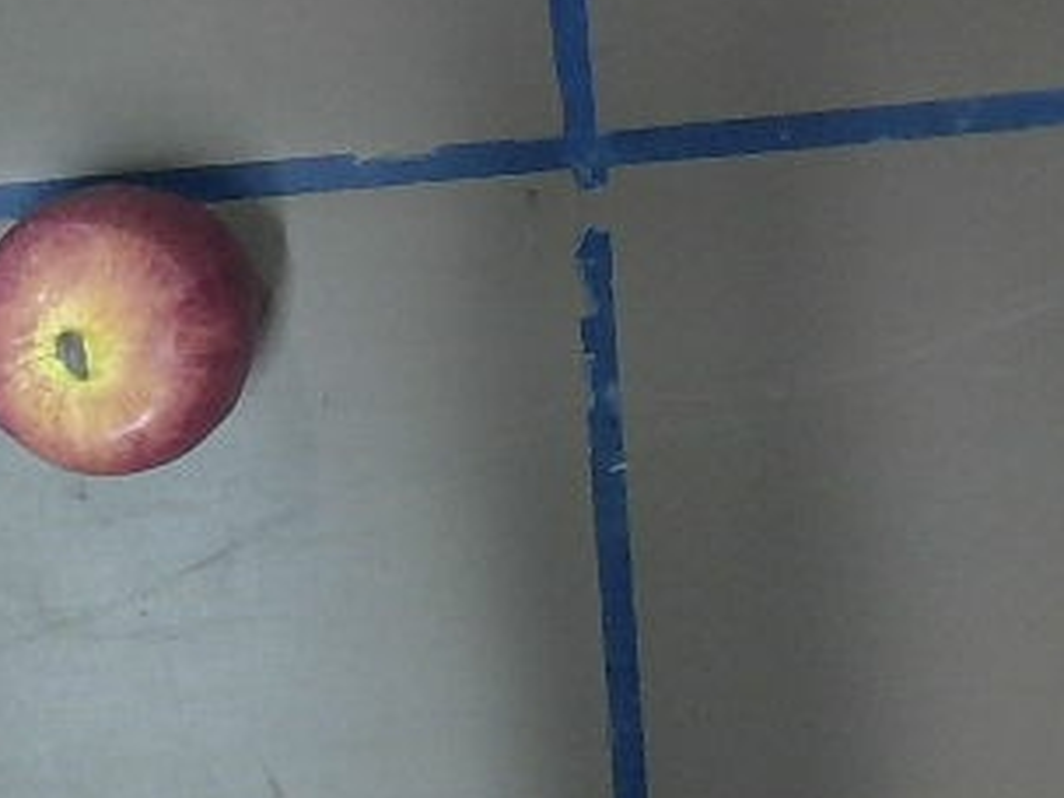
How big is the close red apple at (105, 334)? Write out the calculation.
Actual size ≈ 7.6 cm
Opposite edges: (8, 432), (219, 221)
Apparent size = sqrt((219 - 8)^2 + (432 - 221)^2) = 298 px
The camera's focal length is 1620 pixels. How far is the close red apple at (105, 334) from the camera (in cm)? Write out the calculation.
Depth = focal length * actual size / apparent size = 1620 * 7.6 / 298 = 41.3 cm
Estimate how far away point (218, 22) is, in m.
0.444
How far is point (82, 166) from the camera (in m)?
0.452
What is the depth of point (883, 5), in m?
0.439
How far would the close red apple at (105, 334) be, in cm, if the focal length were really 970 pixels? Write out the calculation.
Depth = focal length * actual size / apparent size = 970 * 7.6 / 298 = 24.7 cm
